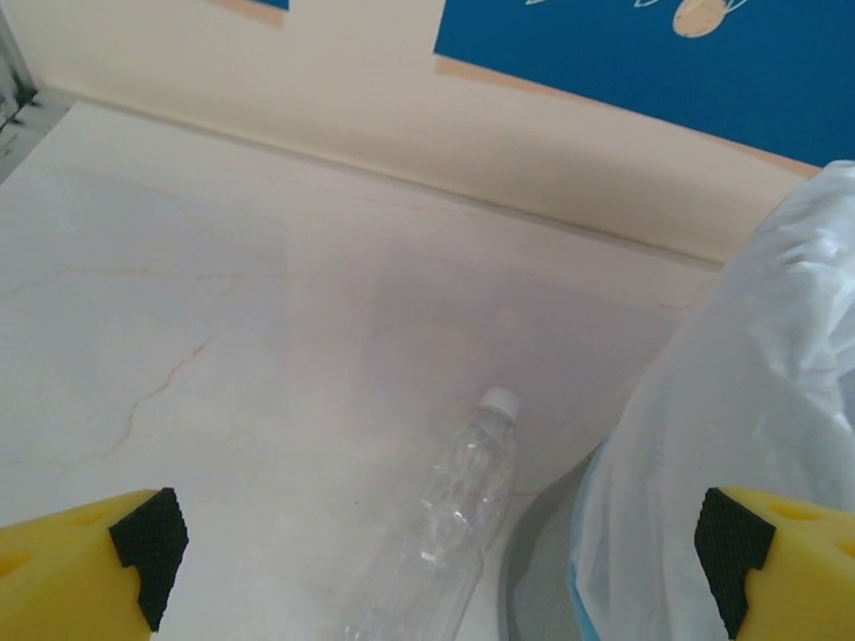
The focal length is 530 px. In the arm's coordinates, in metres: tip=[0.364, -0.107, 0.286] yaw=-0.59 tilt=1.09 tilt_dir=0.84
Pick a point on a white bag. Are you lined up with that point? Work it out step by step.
White bag: pixel (762, 401)
Where the gripper would land if it went straight down: (321, 639)
Error right in the picture ≈ 0.088 m
Error up in the picture ≈ 0.035 m
Picture right, in the arm's axes = (cos(yaw), sin(yaw)) = (cos(-0.59), sin(-0.59)) = (0.831, -0.556)
Picture up, in the arm's axes = (-sin(yaw), cos(yaw)) = (0.556, 0.831)
Move = error right · picture right + error up · picture up = 0.088 · (0.831, -0.556) + 0.035 · (0.556, 0.831) = (0.093, -0.020) m
Target = tip + move = (0.364, -0.107) + (0.093, -0.020) = (0.457, -0.127) m
Distance to move = √(0.093² + (-0.020)²) = 0.095 m
Lined up (within 0.02 m)? 0.095 ≥ 0.02, so no
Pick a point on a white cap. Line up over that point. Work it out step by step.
White cap: pixel (498, 399)
Where the gripper would land if it went straight down: (321, 639)
Error right in the picture ≈ 0.108 m
Error up in the picture ≈ 0.149 m
Picture right, in the arm's axes = (cos(yaw), sin(yaw)) = (cos(-0.59), sin(-0.59)) = (0.831, -0.556)
Picture up, in the arm's axes = (-sin(yaw), cos(yaw)) = (0.556, 0.831)
Move = error right · picture right + error up · picture up = 0.108 · (0.831, -0.556) + 0.149 · (0.556, 0.831) = (0.173, 0.064) m
Target = tip + move = (0.364, -0.107) + (0.173, 0.064) = (0.537, -0.043) m
Distance to move = √(0.173² + 0.064²) = 0.184 m
Lined up already (within 0.02 m)? 0.184 ≥ 0.02, so no
